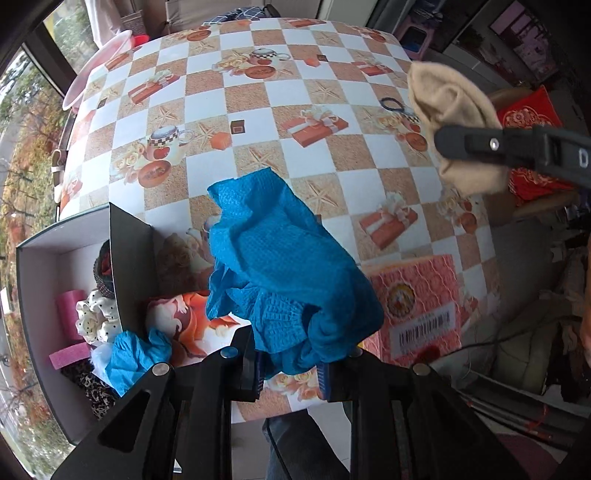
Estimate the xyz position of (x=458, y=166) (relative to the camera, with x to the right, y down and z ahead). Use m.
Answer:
(0.093, -0.047, 0.093)

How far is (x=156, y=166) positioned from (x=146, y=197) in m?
0.047

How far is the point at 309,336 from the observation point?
6.6cm

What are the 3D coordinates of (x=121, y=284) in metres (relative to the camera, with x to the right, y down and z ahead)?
(-0.151, 0.029, 0.162)

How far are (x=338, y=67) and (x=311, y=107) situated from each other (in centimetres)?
14.4

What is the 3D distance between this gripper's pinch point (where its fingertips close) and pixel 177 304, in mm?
122

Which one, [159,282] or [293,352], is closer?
[293,352]

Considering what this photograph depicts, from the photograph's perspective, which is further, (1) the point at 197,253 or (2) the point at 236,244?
(1) the point at 197,253

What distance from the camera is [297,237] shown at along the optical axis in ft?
0.238

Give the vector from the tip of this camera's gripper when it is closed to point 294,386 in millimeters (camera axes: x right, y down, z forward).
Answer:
(6, 135, 122)

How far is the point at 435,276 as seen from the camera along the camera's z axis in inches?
5.27

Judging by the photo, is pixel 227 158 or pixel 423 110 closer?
pixel 423 110

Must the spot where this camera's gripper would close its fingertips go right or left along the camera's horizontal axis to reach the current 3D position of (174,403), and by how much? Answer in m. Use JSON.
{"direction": "left", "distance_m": 0.039}

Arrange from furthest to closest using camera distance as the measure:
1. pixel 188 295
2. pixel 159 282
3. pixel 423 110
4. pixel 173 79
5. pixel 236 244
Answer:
pixel 173 79
pixel 159 282
pixel 188 295
pixel 423 110
pixel 236 244

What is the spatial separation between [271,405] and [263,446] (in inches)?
32.24

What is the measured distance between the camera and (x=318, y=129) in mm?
299

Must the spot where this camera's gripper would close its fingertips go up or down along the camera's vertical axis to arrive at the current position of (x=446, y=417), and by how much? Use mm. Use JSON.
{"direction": "down", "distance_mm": 18}

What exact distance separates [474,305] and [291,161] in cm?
39.8

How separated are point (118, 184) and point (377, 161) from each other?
39.0 centimetres

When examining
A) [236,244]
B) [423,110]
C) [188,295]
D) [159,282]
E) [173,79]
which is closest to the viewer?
[236,244]

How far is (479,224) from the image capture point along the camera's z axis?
327 millimetres

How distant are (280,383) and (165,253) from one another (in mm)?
217

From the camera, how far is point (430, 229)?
0.308 m

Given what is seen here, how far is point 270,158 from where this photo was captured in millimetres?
284

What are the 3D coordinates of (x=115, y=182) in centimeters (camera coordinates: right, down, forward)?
(-25.9, -10.3, 25.1)

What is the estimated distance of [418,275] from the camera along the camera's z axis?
0.131 m

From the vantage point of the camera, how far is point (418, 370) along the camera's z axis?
0.211 ft
